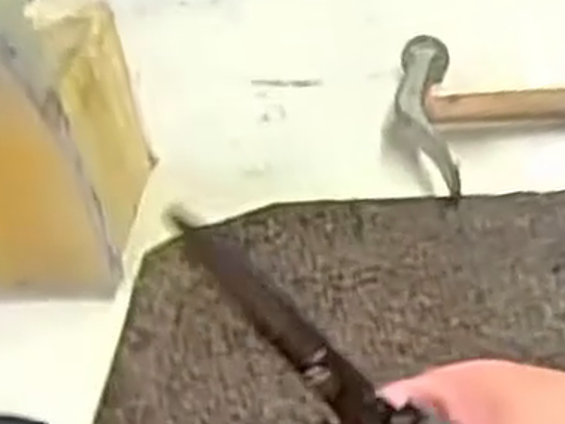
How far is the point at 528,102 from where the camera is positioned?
674mm

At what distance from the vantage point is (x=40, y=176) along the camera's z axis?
0.632 meters

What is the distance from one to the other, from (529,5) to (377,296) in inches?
17.55

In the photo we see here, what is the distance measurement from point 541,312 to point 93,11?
0.993 ft

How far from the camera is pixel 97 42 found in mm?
642

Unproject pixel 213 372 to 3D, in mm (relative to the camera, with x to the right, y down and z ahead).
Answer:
(-35, 82, 571)

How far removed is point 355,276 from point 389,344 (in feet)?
0.172

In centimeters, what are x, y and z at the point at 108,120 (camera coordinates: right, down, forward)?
(-9.8, -5.2, 64.3)

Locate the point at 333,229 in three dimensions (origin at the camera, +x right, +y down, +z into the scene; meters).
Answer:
(0.029, 0.010, 0.629)

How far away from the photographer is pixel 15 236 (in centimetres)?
66.6

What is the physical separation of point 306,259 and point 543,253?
13.1cm

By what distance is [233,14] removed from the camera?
0.928 meters

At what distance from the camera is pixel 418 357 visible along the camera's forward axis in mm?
555

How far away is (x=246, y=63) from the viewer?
95.9cm

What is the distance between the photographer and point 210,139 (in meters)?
0.995

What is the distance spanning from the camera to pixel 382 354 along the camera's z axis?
0.563 metres
